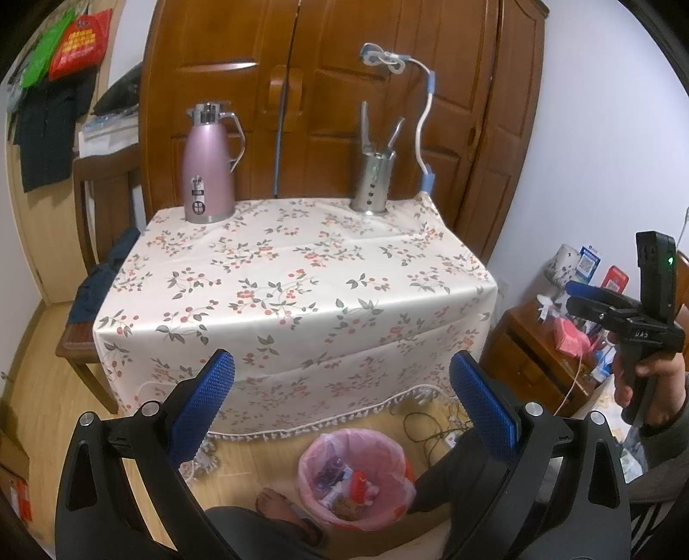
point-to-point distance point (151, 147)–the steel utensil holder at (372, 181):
64.2 cm
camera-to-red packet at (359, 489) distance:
67.8 cm
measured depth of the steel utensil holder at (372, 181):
68.9 cm
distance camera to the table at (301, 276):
45.5 cm
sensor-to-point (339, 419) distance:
64.8 cm
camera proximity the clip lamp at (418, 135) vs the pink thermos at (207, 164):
the pink thermos
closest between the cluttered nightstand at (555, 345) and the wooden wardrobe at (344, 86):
the wooden wardrobe
